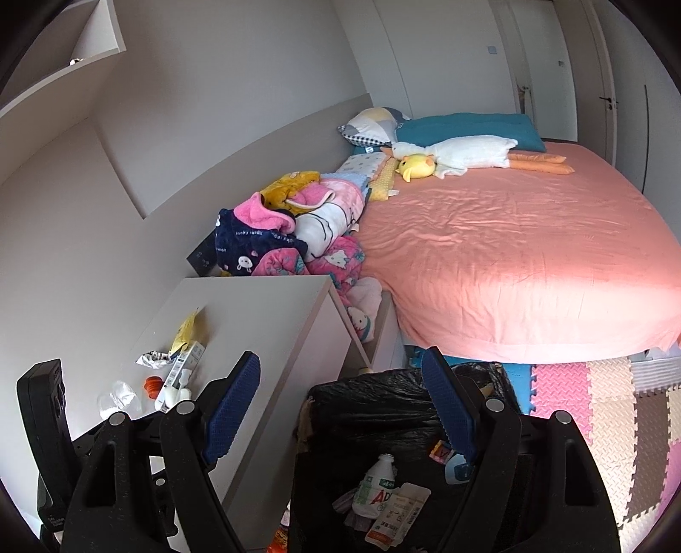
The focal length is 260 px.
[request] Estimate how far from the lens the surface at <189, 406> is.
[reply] Depth: 7.0 centimeters.
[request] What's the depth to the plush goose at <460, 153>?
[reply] About 119.2 centimeters.
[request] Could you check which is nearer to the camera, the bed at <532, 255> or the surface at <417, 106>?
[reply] The bed at <532, 255> is closest.
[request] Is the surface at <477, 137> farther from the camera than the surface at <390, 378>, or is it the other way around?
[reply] It's the surface at <477, 137>.
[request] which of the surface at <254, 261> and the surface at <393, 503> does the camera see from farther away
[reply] The surface at <254, 261> is farther.
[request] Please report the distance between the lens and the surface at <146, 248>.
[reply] 55.6 centimeters.
